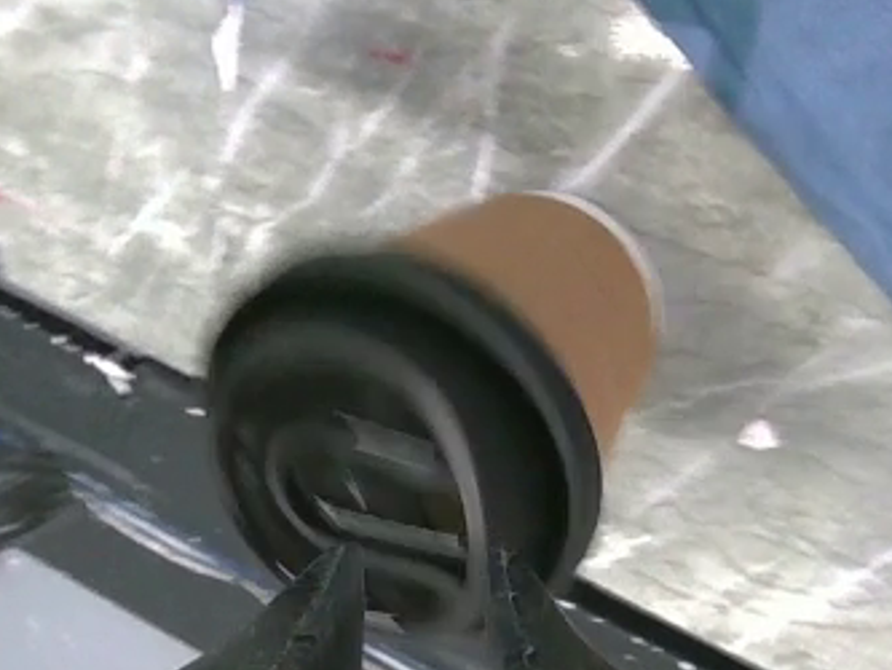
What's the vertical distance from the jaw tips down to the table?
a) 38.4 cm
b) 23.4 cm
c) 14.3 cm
c) 14.3 cm
